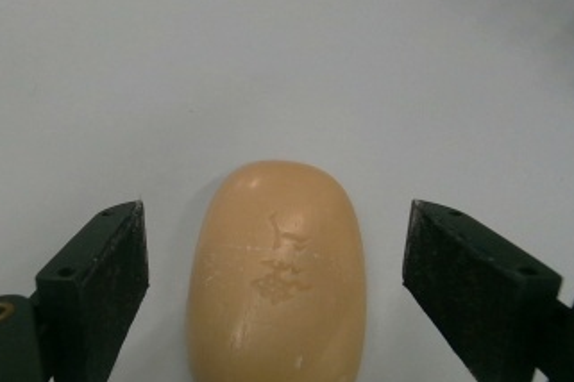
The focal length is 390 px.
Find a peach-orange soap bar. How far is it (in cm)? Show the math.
Pixel: (278, 286)
Endpoints: (190, 289), (363, 289)
Size in pixels = 363 − 190 = 173 px
Physical size ≈ 5.6 cm
Depth = focal length × physical size / size in pixels = 390 × 5.6 / 173 = 12.6 cm
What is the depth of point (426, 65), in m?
0.21
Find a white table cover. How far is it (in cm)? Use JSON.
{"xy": [38, 97], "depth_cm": 19.3}
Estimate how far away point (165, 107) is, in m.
0.19
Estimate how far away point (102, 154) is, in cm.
17.5
